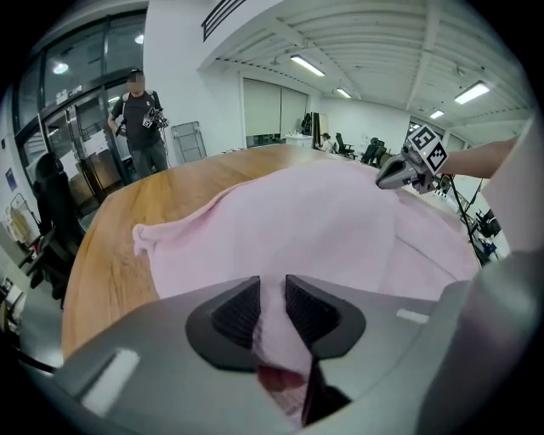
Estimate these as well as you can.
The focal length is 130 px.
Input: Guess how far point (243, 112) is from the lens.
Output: 298 cm
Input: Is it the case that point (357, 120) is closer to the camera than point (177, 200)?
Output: No
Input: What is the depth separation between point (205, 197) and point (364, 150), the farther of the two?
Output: 418 cm
